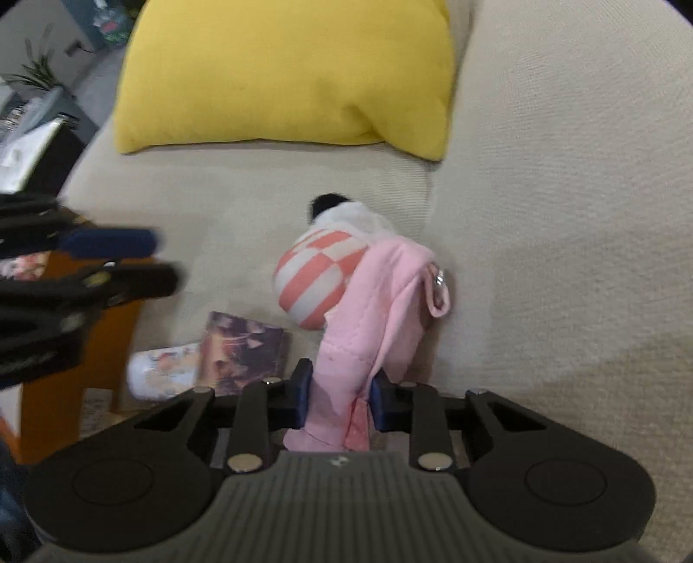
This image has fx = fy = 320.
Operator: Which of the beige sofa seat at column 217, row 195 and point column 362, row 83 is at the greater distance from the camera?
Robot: the beige sofa seat at column 217, row 195
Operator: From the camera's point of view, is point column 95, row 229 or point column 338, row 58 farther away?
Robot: point column 338, row 58
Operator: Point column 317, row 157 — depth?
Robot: 255 mm
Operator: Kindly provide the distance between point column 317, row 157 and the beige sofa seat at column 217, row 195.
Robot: 92 mm
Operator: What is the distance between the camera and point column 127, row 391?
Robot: 222 mm
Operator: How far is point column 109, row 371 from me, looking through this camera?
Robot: 210 mm
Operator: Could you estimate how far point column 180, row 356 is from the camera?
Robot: 204 mm
